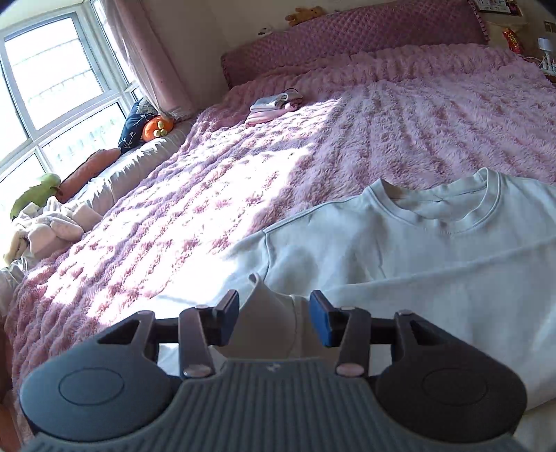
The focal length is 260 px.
camera depth of the spot at pixel (x=422, y=135) (cm): 47.1
distance camera to the spot at pixel (x=341, y=292) (cm): 24.7
the spot at pixel (x=316, y=19) depth value (cm): 142.4
larger camera distance the spot at pixel (x=435, y=419) or the spot at pixel (x=484, y=163): spot at pixel (x=484, y=163)
lens-to-spot at pixel (x=121, y=432) distance (cm): 3.3
the spot at pixel (x=154, y=300) z distance from camera (cm): 35.6
distance the spot at pixel (x=154, y=300) to the spot at pixel (x=341, y=292) (cm): 27.4
direct distance the spot at pixel (x=121, y=432)–the spot at pixel (x=484, y=163) (cm): 48.8
